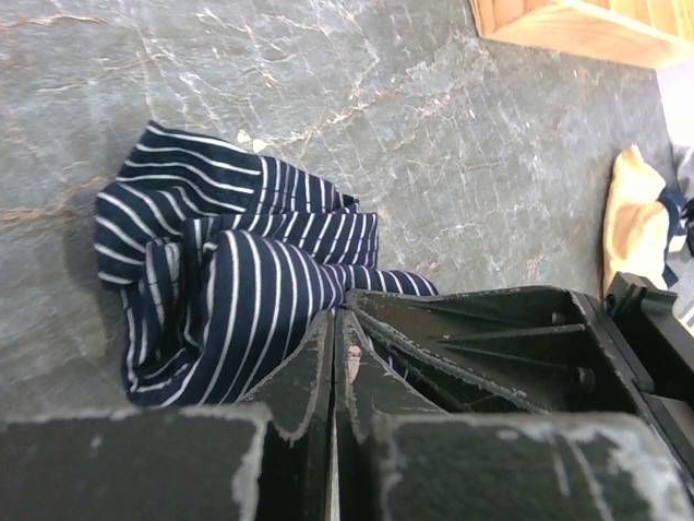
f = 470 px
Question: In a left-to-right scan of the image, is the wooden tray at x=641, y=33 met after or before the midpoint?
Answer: After.

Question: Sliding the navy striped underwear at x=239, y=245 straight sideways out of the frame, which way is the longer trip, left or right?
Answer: Right.

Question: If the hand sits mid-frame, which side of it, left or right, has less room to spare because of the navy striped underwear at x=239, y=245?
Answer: Left.

